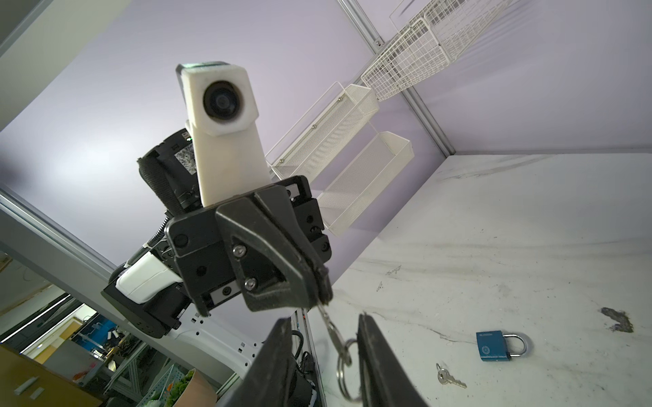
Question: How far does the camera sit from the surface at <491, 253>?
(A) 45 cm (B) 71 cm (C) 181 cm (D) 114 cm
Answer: (A) 45 cm

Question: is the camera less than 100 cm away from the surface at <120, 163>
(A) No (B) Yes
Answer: (B) Yes

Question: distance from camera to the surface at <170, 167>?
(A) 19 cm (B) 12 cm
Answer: (A) 19 cm

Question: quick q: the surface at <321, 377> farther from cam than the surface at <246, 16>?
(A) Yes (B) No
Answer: (B) No

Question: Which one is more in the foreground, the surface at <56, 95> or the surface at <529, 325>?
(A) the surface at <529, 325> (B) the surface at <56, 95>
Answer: (A) the surface at <529, 325>

